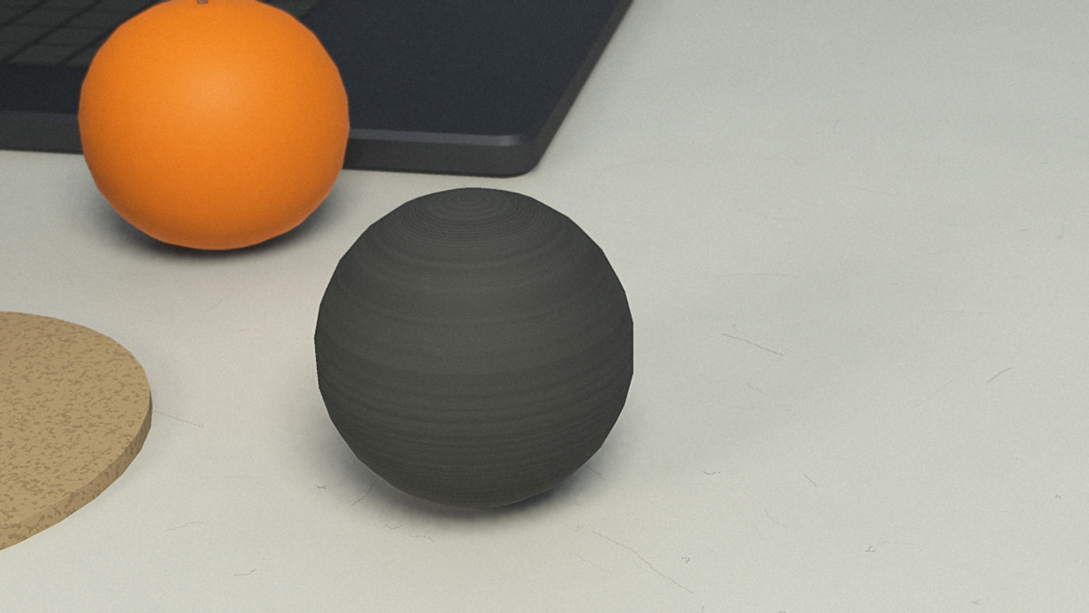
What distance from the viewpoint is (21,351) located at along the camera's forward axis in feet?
1.18

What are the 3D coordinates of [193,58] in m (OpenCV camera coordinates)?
(-0.079, -0.056, 0.383)

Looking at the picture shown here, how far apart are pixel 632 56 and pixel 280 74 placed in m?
0.19

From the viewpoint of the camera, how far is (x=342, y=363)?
285 millimetres

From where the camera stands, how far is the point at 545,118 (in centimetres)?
46.7

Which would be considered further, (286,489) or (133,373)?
(133,373)

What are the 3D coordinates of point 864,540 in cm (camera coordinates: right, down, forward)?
(5.6, 4.1, 29.7)

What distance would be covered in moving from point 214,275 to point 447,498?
0.13 m

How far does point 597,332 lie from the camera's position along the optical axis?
0.28 m

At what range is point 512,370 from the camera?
276 millimetres

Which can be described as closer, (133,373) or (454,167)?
(133,373)

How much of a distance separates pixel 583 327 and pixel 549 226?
0.062 ft

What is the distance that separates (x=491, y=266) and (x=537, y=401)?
2.3 cm

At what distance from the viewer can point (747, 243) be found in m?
0.41

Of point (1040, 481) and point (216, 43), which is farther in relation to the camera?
point (216, 43)

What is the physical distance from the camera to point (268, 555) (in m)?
0.30

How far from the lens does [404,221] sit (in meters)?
0.29
